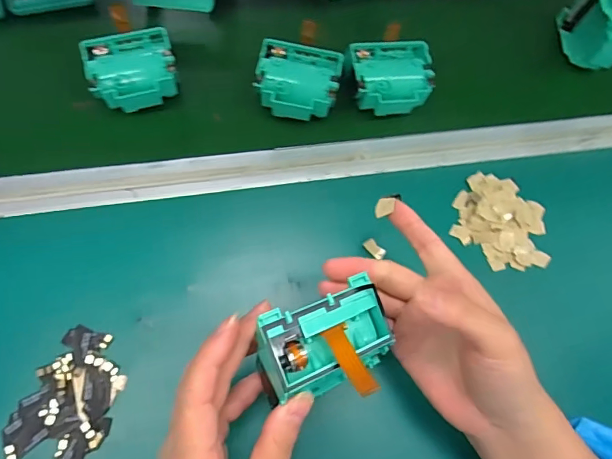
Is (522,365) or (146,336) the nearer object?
(522,365)

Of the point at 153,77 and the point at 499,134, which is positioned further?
the point at 499,134

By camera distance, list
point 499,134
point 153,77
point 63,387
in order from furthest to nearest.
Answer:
point 499,134 > point 153,77 > point 63,387

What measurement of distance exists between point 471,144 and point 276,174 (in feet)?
0.628

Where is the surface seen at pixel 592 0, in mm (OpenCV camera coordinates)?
(294, -235, 454)

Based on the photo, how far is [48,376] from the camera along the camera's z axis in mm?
331

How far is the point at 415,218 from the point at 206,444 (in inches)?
7.77

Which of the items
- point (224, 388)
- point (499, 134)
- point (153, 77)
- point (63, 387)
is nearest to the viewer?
point (224, 388)

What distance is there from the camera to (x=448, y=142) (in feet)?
1.391

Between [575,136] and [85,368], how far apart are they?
0.494m

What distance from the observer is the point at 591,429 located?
0.318 m

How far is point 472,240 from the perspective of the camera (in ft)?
1.326

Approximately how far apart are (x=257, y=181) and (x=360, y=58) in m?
0.152

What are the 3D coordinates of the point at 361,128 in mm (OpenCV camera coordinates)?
(56, -103, 449)

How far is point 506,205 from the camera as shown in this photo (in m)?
0.411

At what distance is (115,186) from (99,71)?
100 millimetres

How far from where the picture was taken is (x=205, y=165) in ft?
1.322

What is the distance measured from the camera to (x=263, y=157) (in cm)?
41.1

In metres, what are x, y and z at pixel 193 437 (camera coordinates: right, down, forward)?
(-0.054, 0.100, 0.213)

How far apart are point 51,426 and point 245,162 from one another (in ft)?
0.840

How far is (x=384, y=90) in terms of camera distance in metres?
0.407

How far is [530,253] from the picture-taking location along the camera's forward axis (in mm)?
404

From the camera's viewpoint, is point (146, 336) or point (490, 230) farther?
point (490, 230)
